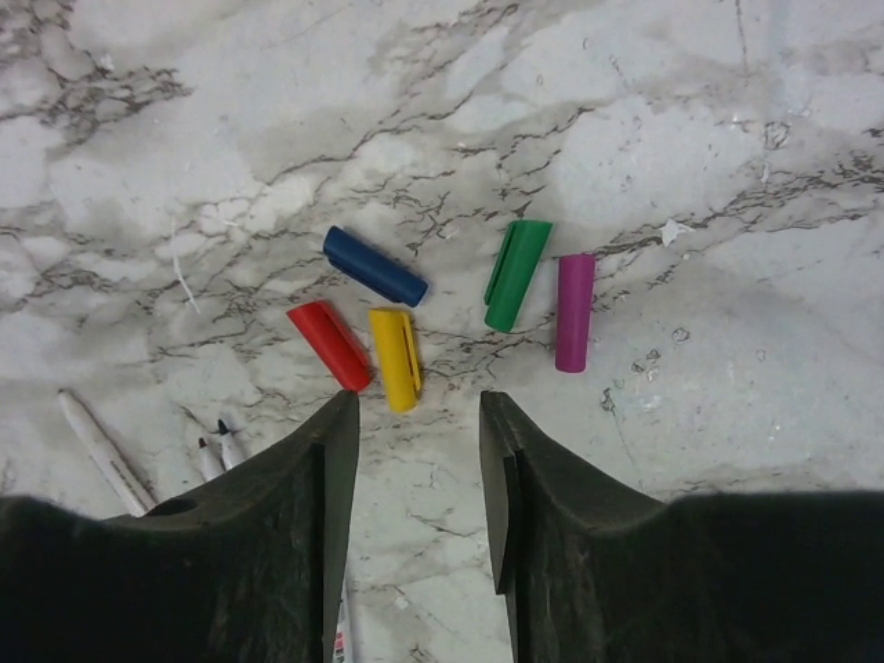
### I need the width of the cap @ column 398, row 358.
1.6 cm.

